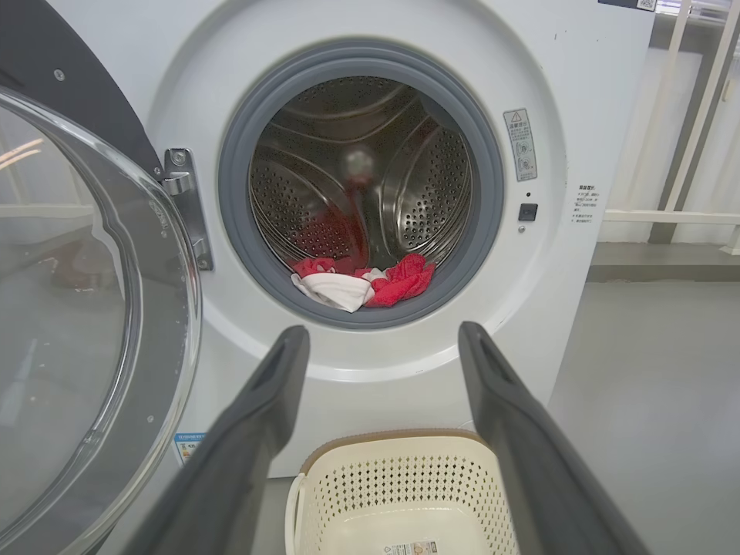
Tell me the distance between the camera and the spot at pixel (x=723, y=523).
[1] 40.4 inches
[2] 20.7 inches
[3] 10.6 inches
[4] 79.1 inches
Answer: 2
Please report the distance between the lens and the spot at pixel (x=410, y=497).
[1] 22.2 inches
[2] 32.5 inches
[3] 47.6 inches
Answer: 1
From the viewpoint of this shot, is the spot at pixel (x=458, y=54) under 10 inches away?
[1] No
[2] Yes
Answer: 1
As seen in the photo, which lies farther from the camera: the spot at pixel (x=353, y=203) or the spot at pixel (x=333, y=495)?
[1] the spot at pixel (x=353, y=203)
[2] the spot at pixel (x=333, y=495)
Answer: 1
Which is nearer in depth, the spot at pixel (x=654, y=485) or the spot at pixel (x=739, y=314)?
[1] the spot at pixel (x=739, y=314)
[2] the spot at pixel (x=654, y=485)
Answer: 2
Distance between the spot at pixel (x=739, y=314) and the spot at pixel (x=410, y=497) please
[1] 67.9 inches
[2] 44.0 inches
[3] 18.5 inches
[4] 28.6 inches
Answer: 2
